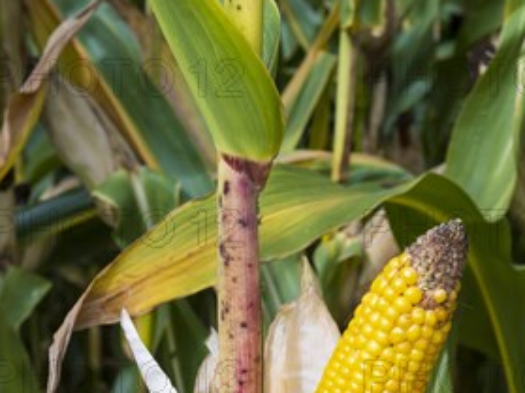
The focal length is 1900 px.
Any idea how wide the corn ear tip near (441, 256) is?
Answer: 2.5 cm
Not the pixel distance, the real one: how far is the corn ear tip near (441, 256) from the green stem near (239, 337)?
Answer: 9.3 cm
